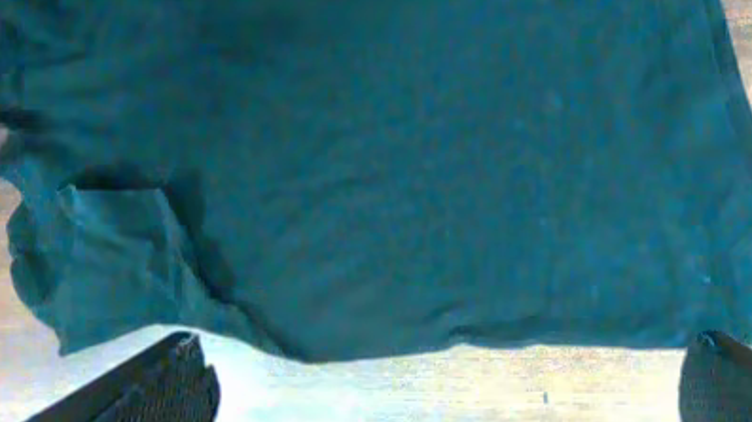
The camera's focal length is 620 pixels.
[request] Do we move right or left to line up with the cloth seen at x=362, y=46?
(1) left
(2) right
[reply] (1)
[request] how far ahead along the gripper direction is the cloth seen at x=362, y=46
(1) 58 inches
(2) 27 inches
(3) 13 inches
[reply] (3)
